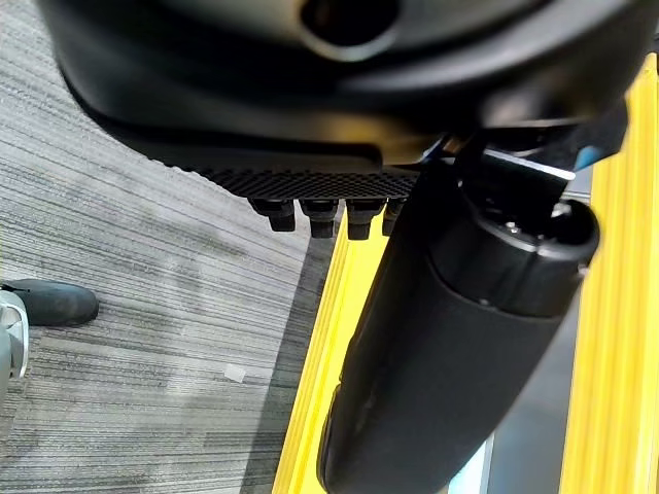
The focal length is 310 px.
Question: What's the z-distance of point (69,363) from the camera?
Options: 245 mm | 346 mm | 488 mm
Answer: 488 mm

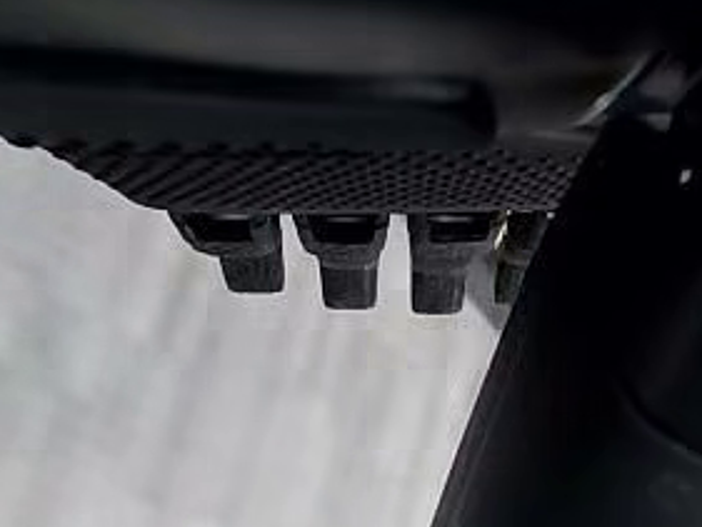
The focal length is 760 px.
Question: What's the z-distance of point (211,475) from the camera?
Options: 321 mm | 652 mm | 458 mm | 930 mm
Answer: 930 mm

